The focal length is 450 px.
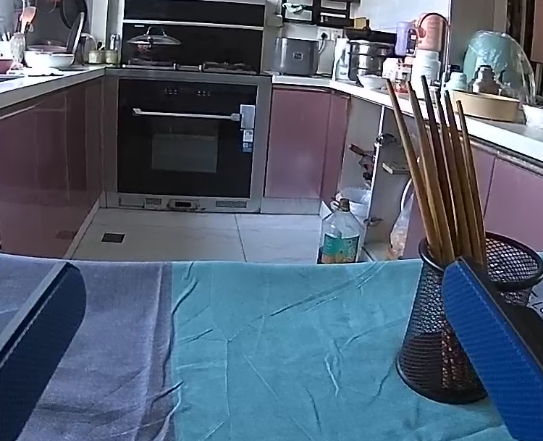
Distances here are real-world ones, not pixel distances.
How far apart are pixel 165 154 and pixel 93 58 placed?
29.12 inches

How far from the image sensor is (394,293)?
1.452ft

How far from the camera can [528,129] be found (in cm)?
103.5

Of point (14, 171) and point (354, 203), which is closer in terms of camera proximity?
point (14, 171)

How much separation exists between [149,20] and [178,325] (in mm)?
2502

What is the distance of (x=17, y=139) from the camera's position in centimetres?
103.7

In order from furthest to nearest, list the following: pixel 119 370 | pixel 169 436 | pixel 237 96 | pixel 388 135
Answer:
pixel 237 96 > pixel 388 135 > pixel 119 370 > pixel 169 436

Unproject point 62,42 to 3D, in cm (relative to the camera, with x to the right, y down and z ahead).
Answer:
(-126.5, -102.4, 230.8)

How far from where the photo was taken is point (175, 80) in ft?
7.253

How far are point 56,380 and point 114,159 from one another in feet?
7.191

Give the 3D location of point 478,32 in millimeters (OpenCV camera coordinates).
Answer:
(941, -805, 1714)

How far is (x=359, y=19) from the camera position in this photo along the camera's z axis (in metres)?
2.585

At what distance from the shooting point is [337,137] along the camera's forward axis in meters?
2.346

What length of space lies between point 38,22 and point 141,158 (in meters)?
1.036

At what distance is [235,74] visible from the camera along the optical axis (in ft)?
7.451

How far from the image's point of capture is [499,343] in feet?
0.292

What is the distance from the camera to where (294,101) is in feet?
7.703

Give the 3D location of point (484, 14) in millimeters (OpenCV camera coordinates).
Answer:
(983, -892, 1695)

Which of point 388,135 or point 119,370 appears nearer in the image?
point 119,370

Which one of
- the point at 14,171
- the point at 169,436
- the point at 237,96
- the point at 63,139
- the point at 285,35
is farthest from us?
the point at 285,35

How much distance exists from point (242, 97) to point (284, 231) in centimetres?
74.6

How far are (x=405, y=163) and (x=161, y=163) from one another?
1.301m

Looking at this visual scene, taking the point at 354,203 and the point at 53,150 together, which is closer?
the point at 53,150
